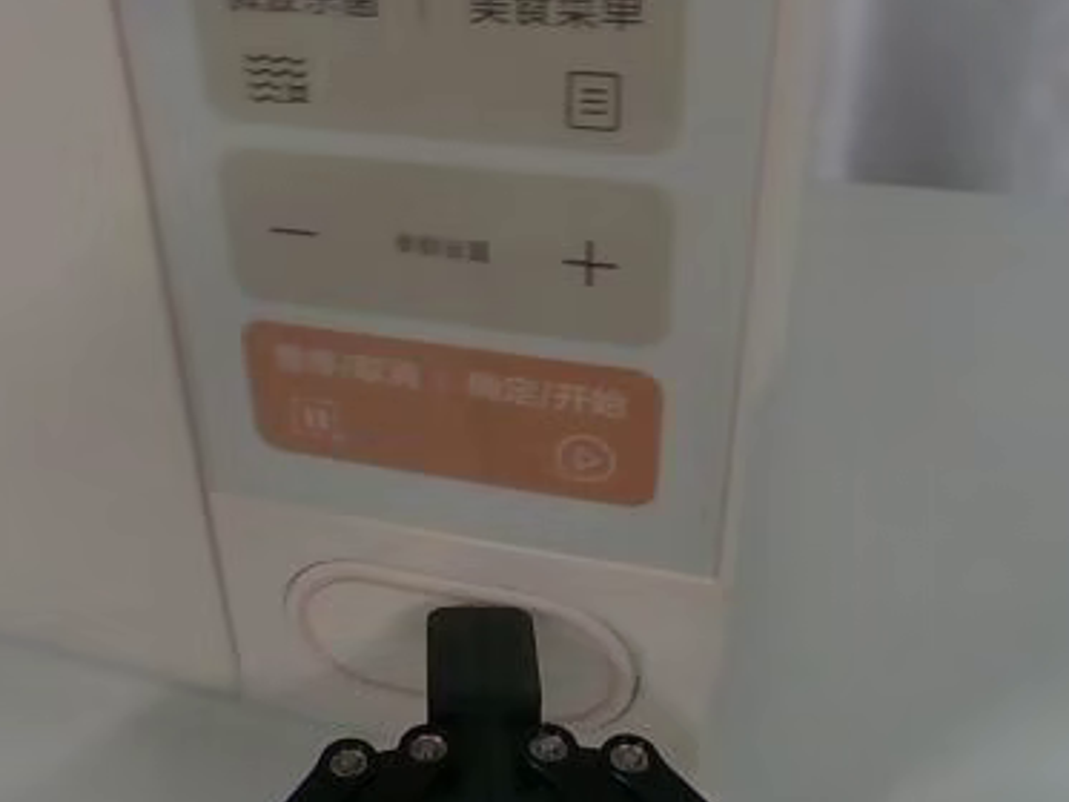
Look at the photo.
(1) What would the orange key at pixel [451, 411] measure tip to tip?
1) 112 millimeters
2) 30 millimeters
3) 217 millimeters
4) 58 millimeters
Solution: 4) 58 millimeters
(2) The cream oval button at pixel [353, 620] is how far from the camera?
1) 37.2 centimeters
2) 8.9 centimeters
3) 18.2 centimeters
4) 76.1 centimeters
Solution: 3) 18.2 centimeters
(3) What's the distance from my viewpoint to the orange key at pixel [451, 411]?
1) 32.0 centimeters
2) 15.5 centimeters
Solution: 2) 15.5 centimeters
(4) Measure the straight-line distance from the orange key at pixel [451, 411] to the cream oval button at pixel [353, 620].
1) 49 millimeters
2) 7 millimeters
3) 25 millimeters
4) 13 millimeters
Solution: 1) 49 millimeters
